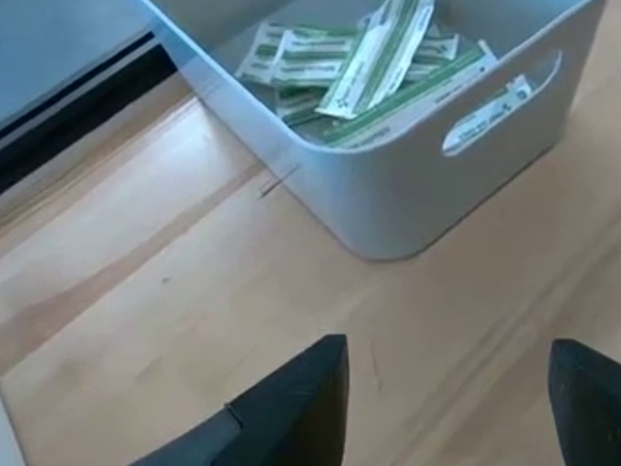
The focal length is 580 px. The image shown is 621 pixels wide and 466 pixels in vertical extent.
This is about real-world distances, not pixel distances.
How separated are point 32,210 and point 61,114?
0.174 ft

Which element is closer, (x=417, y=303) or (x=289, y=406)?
(x=289, y=406)

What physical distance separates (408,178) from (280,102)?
0.425 ft

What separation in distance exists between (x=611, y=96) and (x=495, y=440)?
0.576ft

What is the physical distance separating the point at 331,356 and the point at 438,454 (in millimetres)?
126

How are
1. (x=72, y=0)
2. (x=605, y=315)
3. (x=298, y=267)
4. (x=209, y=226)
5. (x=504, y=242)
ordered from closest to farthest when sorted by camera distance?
(x=605, y=315)
(x=504, y=242)
(x=298, y=267)
(x=209, y=226)
(x=72, y=0)

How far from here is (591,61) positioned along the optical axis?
0.278m

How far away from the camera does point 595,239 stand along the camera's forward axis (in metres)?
0.225

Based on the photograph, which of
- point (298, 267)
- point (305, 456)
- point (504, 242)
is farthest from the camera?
point (298, 267)

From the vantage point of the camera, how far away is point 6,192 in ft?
1.075

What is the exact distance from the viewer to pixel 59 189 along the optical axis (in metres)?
0.319

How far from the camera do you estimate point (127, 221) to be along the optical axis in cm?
29.5

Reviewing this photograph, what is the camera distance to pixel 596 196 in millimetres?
235

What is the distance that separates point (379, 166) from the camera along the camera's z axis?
181 mm

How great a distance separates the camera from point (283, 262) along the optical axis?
25.9 cm

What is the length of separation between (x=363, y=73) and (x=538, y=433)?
6.96 inches

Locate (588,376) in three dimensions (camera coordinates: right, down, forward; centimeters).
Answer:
(4.2, 2.2, 8.0)

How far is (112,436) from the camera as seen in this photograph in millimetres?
234

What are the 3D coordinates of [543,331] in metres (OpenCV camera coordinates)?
(0.090, 0.038, 0.210)

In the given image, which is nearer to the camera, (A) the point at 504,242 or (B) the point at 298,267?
(A) the point at 504,242

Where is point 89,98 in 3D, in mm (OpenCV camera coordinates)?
(-114, -70, 332)

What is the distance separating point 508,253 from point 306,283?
8.6 cm

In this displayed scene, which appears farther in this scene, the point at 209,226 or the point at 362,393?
the point at 209,226
